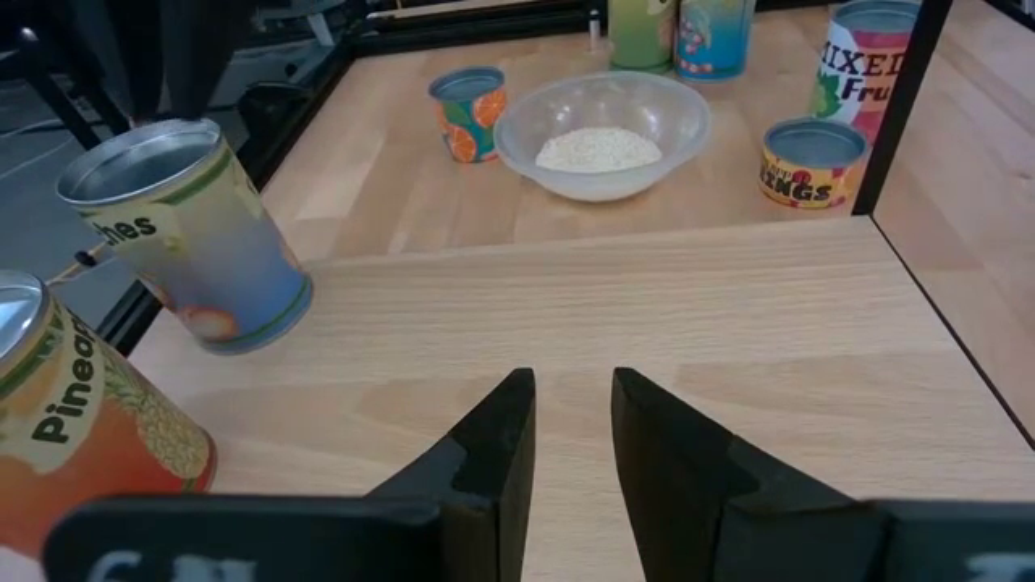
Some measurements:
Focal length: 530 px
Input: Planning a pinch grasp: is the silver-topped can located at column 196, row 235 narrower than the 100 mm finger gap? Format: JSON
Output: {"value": true}
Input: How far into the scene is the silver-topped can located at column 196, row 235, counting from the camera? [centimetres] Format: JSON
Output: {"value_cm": 21.4}
